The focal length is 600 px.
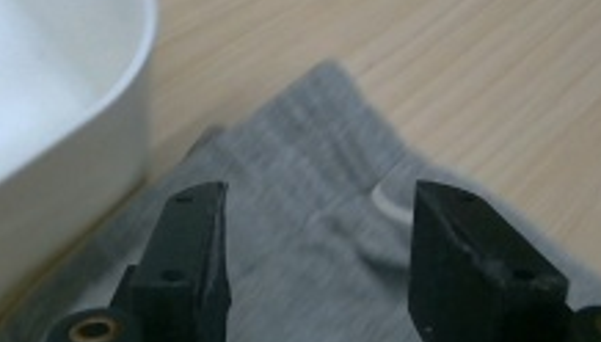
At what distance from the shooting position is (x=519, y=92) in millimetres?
280

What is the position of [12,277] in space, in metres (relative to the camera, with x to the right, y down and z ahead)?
(-0.087, 0.032, 0.175)

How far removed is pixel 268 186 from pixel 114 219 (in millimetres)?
60

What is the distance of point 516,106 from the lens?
0.276 m

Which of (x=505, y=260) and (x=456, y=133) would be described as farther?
(x=456, y=133)

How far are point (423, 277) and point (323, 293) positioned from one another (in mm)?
130

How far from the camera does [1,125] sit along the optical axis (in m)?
0.229

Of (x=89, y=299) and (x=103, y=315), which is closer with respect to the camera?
(x=103, y=315)

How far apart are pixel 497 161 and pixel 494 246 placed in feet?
0.624

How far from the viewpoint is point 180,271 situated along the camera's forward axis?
73mm

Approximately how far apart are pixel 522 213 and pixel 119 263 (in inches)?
6.36

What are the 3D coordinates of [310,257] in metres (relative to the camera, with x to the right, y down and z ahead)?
(0.003, 0.033, 0.226)

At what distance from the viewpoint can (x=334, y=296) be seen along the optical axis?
22.1 cm

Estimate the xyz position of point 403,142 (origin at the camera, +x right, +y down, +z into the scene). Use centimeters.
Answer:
(4.3, -1.2, 25.6)

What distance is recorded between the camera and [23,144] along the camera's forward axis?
227mm

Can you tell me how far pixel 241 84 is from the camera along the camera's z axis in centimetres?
25.7

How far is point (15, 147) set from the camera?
0.226 meters

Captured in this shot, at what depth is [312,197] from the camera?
0.236 meters

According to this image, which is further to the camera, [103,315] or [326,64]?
[326,64]

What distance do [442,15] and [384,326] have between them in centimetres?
15.7

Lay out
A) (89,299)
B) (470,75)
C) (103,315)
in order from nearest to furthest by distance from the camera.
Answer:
(103,315) < (89,299) < (470,75)

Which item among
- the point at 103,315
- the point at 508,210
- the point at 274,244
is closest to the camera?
the point at 103,315
